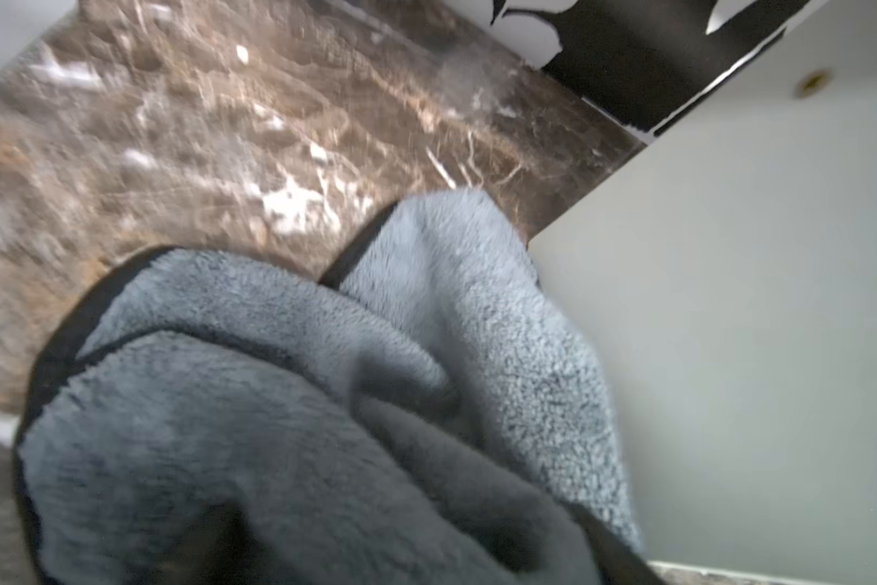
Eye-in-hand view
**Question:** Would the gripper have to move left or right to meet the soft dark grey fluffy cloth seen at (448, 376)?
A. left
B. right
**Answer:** B.

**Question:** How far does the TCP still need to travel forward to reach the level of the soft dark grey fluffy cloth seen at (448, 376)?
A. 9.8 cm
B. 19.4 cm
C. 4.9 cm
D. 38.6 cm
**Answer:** C.

